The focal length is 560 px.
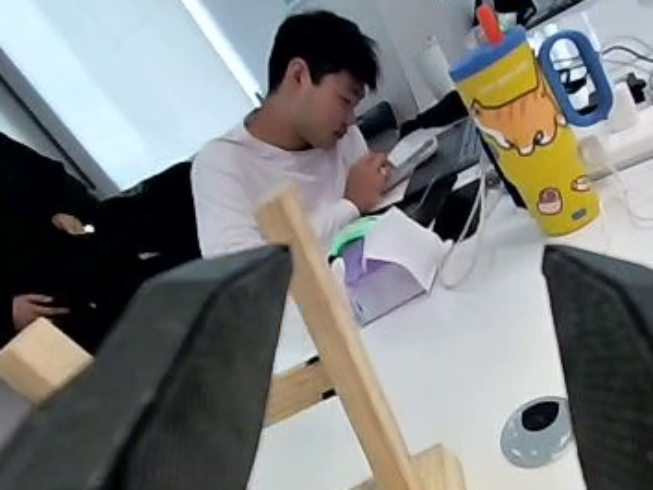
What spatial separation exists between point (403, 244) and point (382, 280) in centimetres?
5.2

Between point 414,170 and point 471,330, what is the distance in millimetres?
653

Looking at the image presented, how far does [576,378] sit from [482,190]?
74.5 centimetres

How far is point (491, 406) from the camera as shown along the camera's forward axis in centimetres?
41.3

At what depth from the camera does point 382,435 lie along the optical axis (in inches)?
12.53

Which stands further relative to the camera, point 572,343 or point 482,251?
point 482,251

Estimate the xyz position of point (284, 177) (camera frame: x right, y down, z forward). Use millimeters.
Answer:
(-83, -139, 1170)

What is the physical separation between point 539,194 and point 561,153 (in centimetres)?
4.7

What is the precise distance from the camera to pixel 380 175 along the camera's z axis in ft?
3.675

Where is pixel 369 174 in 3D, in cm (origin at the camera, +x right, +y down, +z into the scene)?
(8.7, -14.2, 110.9)

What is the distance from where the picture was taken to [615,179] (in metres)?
0.596

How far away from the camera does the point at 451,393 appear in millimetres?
459

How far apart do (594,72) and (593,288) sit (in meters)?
0.528

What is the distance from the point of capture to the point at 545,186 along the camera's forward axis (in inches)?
21.51

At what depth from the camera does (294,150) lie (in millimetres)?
1202

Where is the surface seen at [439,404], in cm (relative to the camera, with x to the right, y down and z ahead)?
(9.4, 13.3, 45.7)

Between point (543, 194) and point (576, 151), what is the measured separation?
0.176 ft

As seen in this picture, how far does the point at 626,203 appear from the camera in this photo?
54.0 cm

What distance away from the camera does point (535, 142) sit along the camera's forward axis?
0.528 metres
